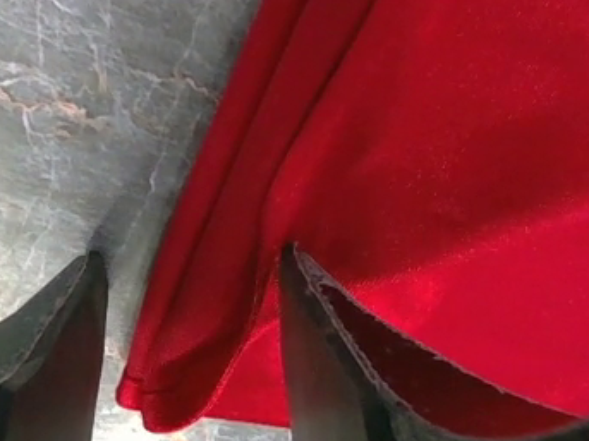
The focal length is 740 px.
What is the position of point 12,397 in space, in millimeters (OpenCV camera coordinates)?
(-29, 18, 75)

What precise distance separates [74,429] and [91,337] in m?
0.02

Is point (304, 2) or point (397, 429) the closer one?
point (397, 429)

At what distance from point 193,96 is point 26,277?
0.172ft

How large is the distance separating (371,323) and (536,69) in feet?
0.20

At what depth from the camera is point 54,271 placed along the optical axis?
0.15 m

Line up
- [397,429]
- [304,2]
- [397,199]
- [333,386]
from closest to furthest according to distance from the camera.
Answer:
[397,429]
[333,386]
[304,2]
[397,199]

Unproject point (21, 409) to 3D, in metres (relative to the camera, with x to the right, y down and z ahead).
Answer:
(-0.028, 0.020, 0.074)

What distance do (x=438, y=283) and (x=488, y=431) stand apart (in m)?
0.09

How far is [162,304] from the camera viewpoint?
0.15m

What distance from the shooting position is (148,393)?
16.4 centimetres

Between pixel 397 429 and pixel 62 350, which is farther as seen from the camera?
pixel 62 350

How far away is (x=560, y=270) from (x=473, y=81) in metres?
0.05

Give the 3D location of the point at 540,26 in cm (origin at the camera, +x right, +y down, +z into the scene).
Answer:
(4.2, -3.4, 13.3)

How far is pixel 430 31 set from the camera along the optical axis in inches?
5.11

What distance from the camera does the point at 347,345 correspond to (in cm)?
9.7

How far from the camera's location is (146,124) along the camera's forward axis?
0.13 m

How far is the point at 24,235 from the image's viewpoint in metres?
0.14

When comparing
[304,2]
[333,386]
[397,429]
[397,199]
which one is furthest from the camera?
[397,199]

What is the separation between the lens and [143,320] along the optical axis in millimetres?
155

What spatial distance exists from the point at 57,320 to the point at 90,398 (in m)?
0.02

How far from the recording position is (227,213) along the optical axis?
14.2 cm

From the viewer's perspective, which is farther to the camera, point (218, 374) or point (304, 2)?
point (218, 374)
